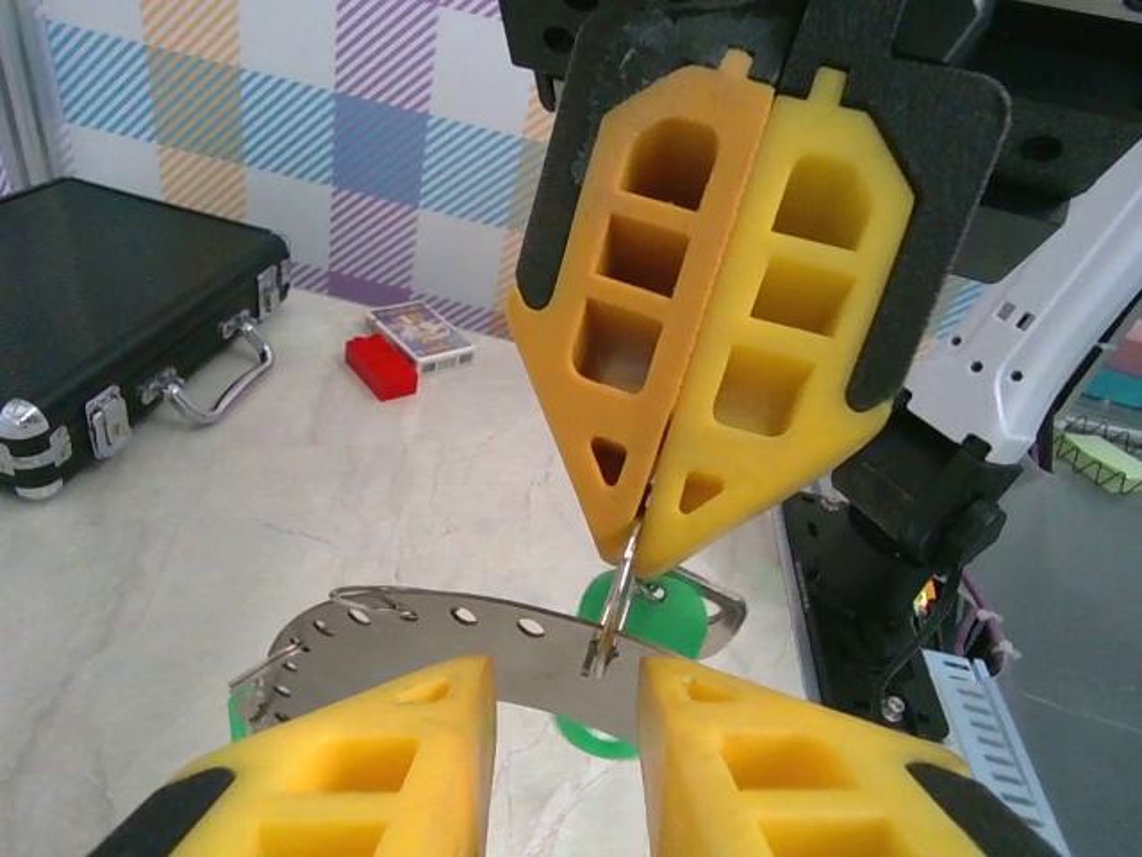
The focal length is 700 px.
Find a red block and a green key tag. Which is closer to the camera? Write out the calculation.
Red block: at (379, 366), depth ≈ 54.8 cm
Green key tag: at (677, 616), depth ≈ 11.1 cm
Depths: 11.1 < 54.8
Answer: green key tag
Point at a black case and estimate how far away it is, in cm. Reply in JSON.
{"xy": [107, 304], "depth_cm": 45.1}
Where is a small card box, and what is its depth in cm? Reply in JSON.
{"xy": [423, 332], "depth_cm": 60.1}
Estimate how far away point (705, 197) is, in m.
0.08
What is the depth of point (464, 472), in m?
0.50
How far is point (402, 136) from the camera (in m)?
0.65
